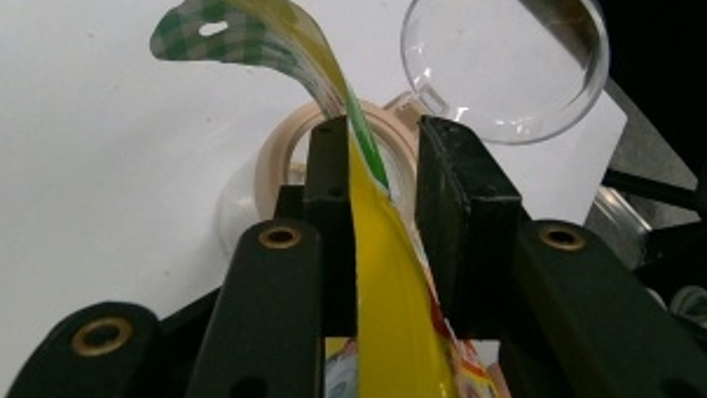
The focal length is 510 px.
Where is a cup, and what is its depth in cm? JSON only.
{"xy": [504, 45], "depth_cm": 20.3}
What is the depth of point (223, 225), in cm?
27.7
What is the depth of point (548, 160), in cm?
40.1
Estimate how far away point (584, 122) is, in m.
0.433
